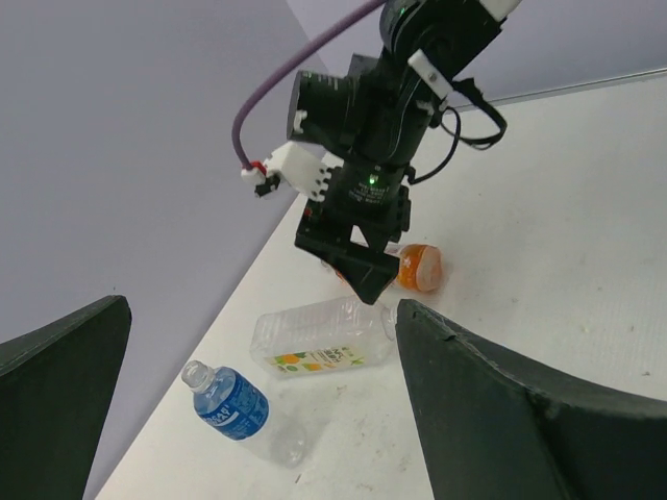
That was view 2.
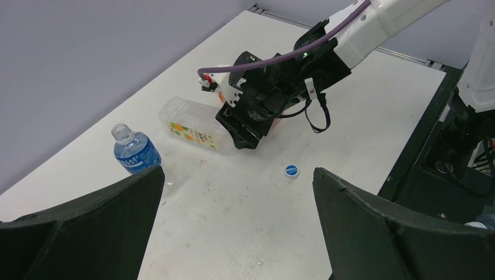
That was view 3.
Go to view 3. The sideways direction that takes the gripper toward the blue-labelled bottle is left.
